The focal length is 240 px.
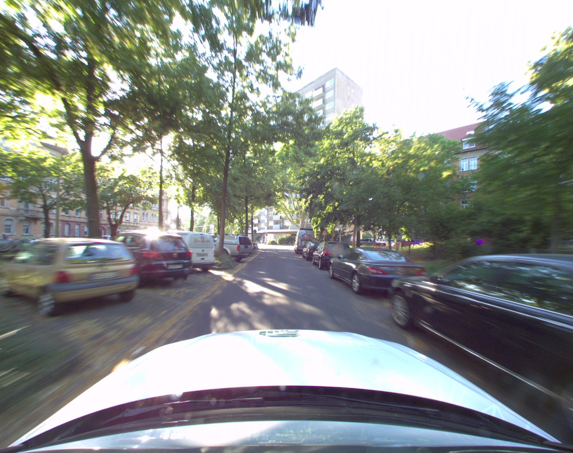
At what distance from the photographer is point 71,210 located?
91.2ft

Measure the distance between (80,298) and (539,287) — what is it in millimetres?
6587

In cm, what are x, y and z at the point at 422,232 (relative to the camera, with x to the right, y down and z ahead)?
(700, 36, 1302)

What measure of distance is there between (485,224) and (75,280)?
13.0 m

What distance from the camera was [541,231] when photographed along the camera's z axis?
28.8 feet

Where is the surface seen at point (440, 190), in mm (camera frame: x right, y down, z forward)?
(7352, -1674, 12202)

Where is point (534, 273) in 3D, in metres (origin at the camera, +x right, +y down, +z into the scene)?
(2.35, 0.45, 2.42)

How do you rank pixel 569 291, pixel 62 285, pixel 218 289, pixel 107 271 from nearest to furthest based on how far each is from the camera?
pixel 569 291 → pixel 62 285 → pixel 107 271 → pixel 218 289

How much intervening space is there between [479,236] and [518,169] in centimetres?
745

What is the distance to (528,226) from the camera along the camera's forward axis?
8.84 metres

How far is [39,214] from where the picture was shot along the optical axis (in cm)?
3512

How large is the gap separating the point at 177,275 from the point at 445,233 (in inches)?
542

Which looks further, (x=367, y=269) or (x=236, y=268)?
(x=236, y=268)

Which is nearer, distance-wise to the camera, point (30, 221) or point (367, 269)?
point (367, 269)

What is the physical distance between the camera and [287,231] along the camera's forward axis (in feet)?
226

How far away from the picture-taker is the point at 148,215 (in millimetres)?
65607

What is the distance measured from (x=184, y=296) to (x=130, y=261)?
5.53 ft

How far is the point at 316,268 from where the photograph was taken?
42.6 feet

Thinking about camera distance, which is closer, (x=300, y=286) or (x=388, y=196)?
(x=300, y=286)

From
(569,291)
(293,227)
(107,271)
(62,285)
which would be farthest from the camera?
(293,227)

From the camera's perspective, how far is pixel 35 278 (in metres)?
4.59

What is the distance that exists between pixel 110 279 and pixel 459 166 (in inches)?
510

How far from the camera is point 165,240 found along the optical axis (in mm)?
7419
